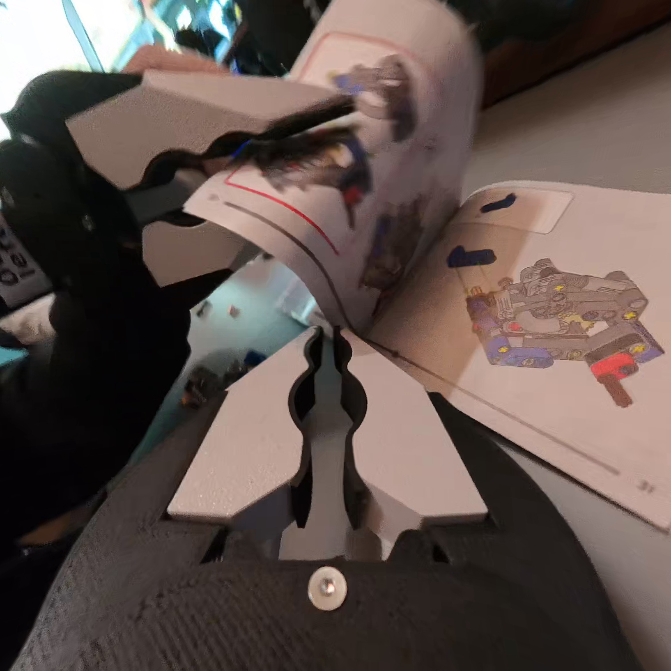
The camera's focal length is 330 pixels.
Q1. I need to know: is the spot at pixel (592, 48) nearer the camera than the spot at pixel (171, 121) is?
A1. no

Q2. Depth check: is the spot at pixel (205, 382) in front of the spot at pixel (311, 138) from the camera's point of view?
A2. no

Q3. Q: distance between the spot at pixel (311, 138) and the spot at pixel (309, 44) in millimeters?
A3. 51 millimeters

Q4. How far do you reckon the spot at pixel (592, 48) is from the spot at pixel (205, 382) in millimeters?
A4. 273 millimeters

Q5. How far apart, point to point, are the spot at pixel (468, 464) and the spot at pixel (445, 286) in millimeters?
A5. 122 millimeters

Q6. What's the depth of the spot at pixel (309, 44) in this frame in millimeters?
A6. 137 millimeters

